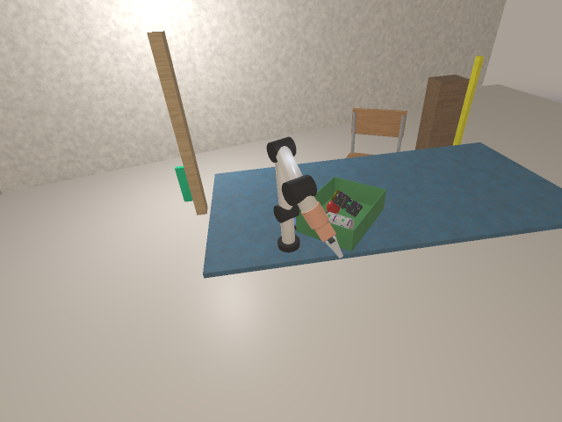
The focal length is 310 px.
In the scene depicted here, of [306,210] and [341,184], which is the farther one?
[341,184]

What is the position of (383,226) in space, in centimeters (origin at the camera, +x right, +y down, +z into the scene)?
(51.0, 7.7, 153.7)

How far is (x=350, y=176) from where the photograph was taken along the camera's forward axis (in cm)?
198.3

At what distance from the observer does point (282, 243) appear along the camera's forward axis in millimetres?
1432

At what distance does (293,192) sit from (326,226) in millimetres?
173

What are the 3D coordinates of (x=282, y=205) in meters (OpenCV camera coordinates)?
(0.006, -0.024, 1.306)

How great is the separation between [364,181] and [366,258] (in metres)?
0.662

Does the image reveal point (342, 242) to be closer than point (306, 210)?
No

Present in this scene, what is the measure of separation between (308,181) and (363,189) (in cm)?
76.9

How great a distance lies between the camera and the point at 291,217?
1339 mm

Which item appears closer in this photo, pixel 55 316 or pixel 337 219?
pixel 337 219

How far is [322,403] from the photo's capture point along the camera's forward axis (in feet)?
4.895

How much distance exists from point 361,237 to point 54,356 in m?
1.884

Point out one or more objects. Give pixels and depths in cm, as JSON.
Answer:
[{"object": "jar", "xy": [346, 203], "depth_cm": 153.5}]

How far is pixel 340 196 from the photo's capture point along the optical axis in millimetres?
1544

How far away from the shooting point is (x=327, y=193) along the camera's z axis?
172.2 centimetres

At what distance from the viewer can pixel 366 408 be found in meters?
1.463

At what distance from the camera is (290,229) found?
1.378m
